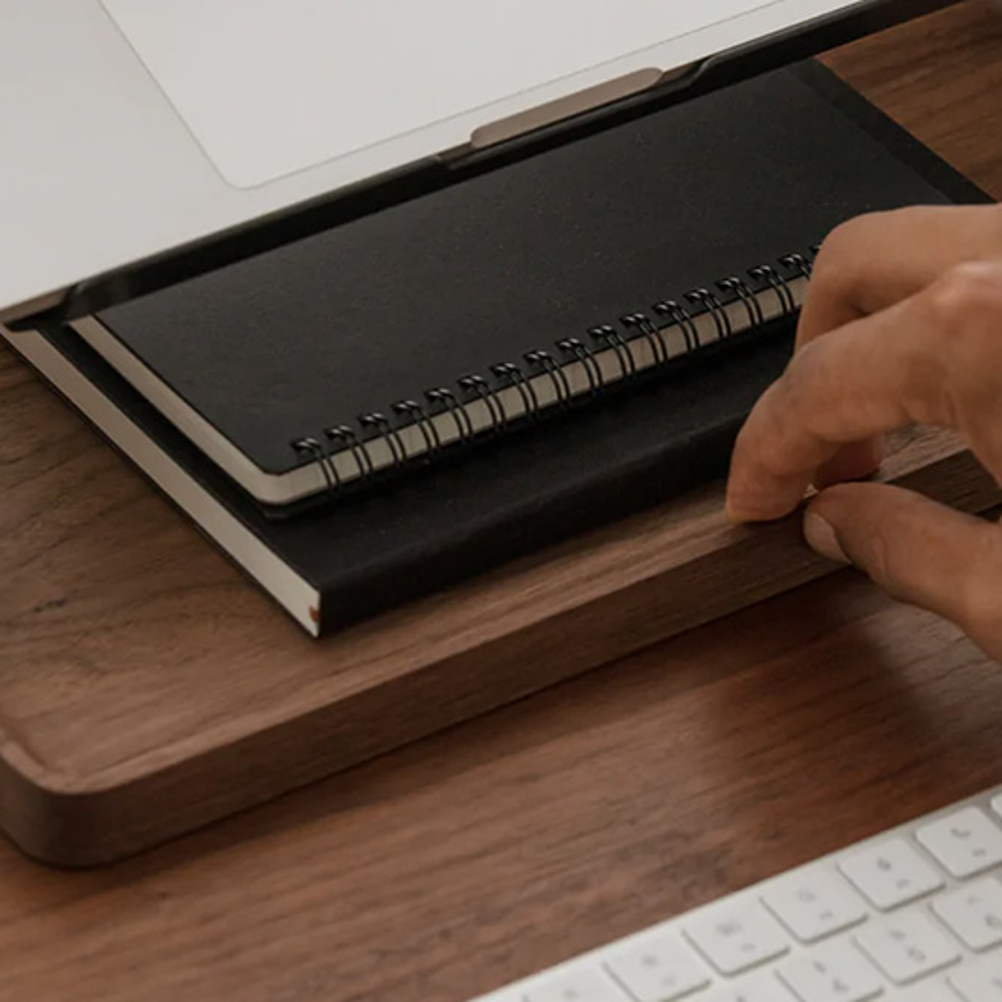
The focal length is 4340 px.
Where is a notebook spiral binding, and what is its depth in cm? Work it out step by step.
Pixel: (558, 373)
Opposite edges: (304, 464), (807, 279)
Span in the image = √((807 − 304)² + (464 − 279)²) = 536 px
Real span ≈ 12.6 cm
Distance from the camera = focal length × real span / span in the image = 4340 × 12.6 / 536 = 102.0 cm
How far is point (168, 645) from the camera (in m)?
0.993
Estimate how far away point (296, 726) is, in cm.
97.0
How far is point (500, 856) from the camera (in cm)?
96.6
